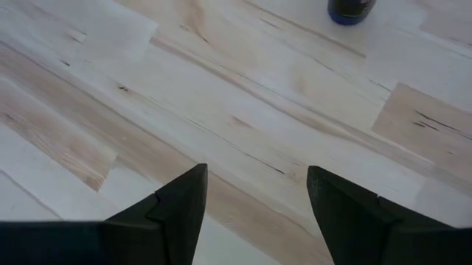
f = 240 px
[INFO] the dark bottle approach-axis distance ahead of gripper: 10.6 centimeters
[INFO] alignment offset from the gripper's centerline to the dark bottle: 7.4 centimeters to the right / 7.9 centimeters up
